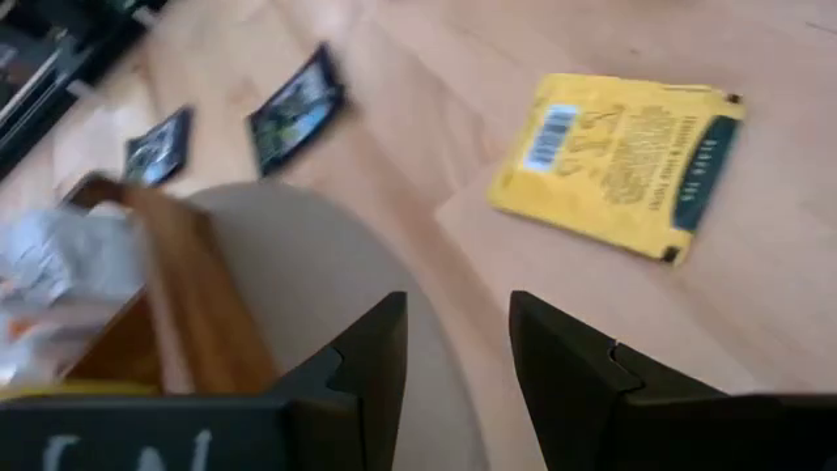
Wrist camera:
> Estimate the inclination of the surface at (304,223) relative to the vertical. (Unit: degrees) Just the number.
90
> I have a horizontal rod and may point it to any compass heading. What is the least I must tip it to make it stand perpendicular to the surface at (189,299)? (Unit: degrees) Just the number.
0
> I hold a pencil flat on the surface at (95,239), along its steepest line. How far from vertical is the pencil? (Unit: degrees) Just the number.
20
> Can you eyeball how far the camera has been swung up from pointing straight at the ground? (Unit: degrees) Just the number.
36
